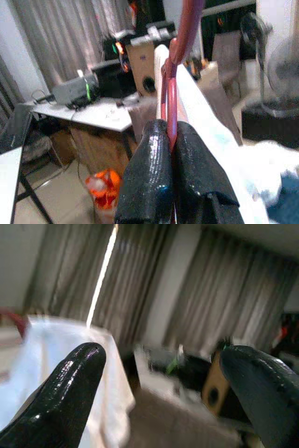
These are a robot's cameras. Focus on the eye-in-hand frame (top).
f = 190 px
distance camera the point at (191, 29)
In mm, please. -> 67
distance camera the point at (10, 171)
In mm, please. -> 760
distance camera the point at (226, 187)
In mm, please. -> 61
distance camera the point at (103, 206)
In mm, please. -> 1068
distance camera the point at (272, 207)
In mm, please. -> 376
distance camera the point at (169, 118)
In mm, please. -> 83
